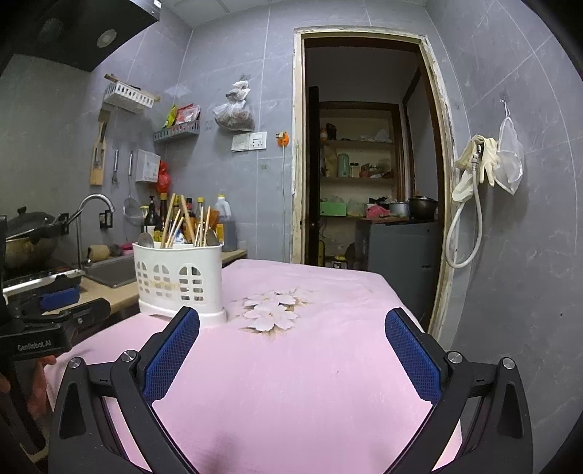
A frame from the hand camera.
<question>How do point (317, 214) and point (117, 122) compare, which is closer to the camera?</question>
<answer>Point (117, 122) is the nearer one.</answer>
<question>Depth estimate for point (327, 55), please. Give it in cm.</question>
<answer>It's 144.3 cm away.</answer>
<question>i need the depth for point (250, 191)
Give it in cm.</question>
<answer>It's 98.7 cm away.</answer>
<question>How far away from the viewer does point (203, 363) sit (cm)?</question>
<answer>Approximately 22.6 cm.</answer>
<question>depth of point (199, 360)
Give it in cm.</question>
<answer>Around 23.2 cm.</answer>
